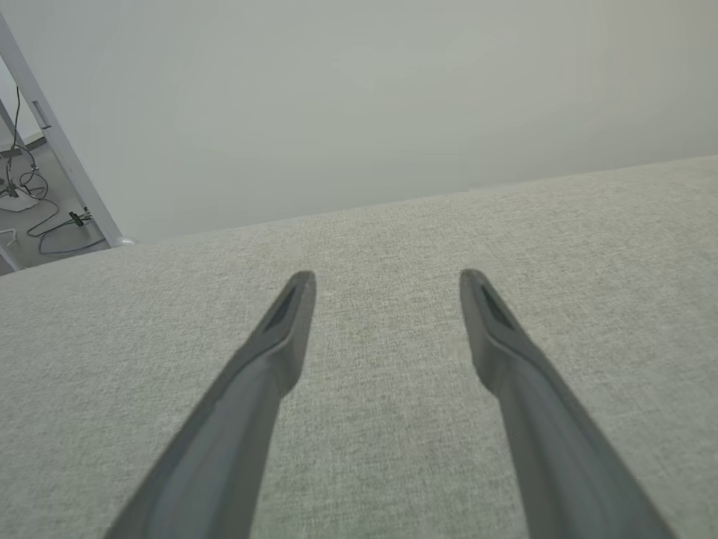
Subtracting the depth of point column 544, row 391 from that of point column 288, row 222 gives 0.241 m.
Measured from the camera, point column 6, row 218 is 1.462 m away.
The camera is separated from point column 111, row 50 by 0.421 m.
Point column 317, row 341 sits 0.175 m from the camera.
